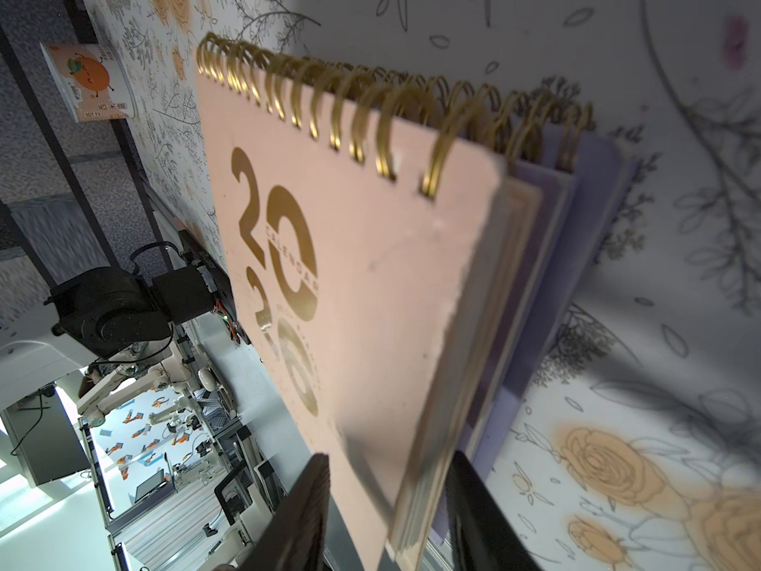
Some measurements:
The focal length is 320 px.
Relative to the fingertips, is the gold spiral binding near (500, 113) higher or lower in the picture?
higher
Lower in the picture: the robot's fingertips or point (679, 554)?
point (679, 554)
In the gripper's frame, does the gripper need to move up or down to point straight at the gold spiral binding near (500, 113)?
up
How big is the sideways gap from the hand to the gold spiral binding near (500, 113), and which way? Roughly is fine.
3 centimetres to the right
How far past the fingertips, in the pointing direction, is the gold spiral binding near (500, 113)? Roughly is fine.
4 centimetres
